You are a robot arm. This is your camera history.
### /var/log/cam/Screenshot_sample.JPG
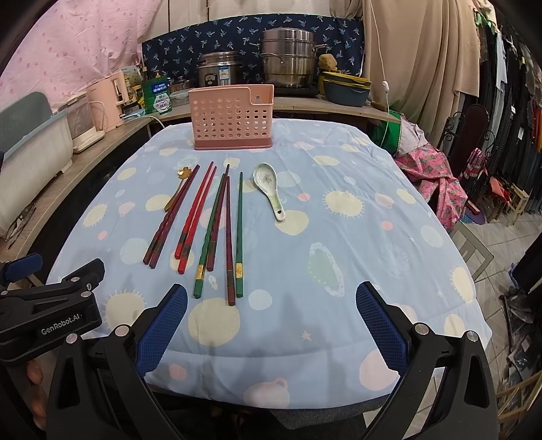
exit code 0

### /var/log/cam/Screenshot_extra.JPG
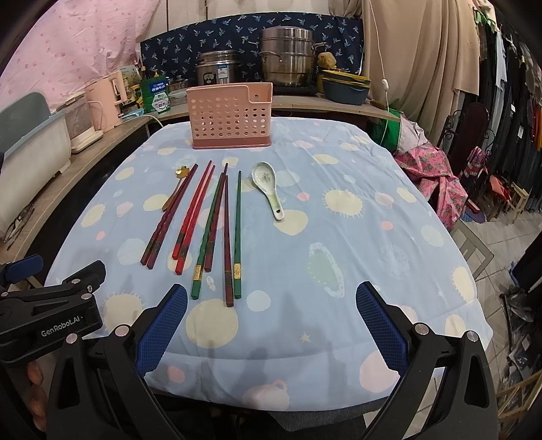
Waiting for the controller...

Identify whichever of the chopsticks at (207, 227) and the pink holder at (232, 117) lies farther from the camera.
pink holder
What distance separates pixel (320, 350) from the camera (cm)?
16.3
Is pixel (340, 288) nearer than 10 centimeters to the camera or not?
no
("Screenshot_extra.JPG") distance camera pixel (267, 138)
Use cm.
44.3
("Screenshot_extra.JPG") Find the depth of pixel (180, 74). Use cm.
101.2
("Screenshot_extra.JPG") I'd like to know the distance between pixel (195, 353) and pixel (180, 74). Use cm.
151.3
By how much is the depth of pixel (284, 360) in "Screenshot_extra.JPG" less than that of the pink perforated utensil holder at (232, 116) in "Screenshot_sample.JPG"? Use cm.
23.9
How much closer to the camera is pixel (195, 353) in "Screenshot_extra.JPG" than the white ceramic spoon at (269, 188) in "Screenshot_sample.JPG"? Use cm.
17.4
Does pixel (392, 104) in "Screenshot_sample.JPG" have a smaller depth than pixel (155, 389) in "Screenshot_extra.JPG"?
no
